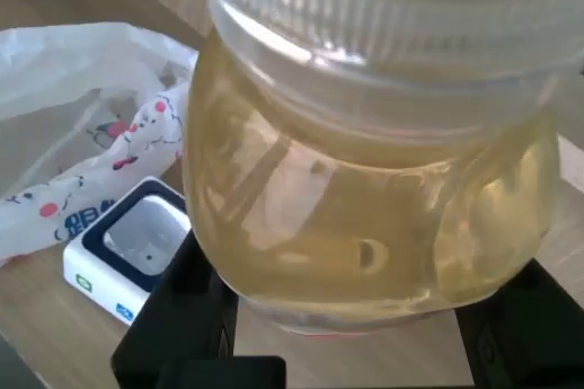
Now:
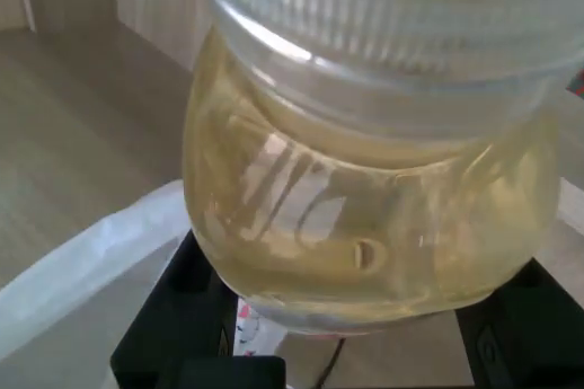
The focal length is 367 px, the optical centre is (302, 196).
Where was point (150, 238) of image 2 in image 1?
[58, 60]
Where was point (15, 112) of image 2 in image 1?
out of view
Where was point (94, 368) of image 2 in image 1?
[9, 167]
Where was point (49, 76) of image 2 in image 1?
out of view
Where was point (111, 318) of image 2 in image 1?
[30, 138]
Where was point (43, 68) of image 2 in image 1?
out of view
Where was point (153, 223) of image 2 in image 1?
[60, 45]
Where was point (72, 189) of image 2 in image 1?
hidden
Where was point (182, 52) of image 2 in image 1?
out of view
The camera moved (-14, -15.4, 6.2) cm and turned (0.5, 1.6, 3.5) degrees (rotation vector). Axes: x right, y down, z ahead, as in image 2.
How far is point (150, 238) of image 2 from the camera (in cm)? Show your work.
Same point in image 1: (58, 60)
Lens distortion: small
Without the rotation = (58, 60) rotated by (-0.5, -1.6, -3.5) degrees = (36, 77)
Parallax in y = 77 - 238 = -161 px
Pixels from centre = 77 - 196 = -119 px
Depth = (focal length · move down - pixels from centre · move ahead) / parallax = (367 · (-15.4) - (-119) · 6.2) / (-161) = (-5651.8 - (-737.8)) / (-161) = -4914 / (-161) = 30.5 cm
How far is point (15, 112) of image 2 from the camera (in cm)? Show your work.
Same point in image 1: out of view, so can't triangulate
Depth ≈ 46.7 cm
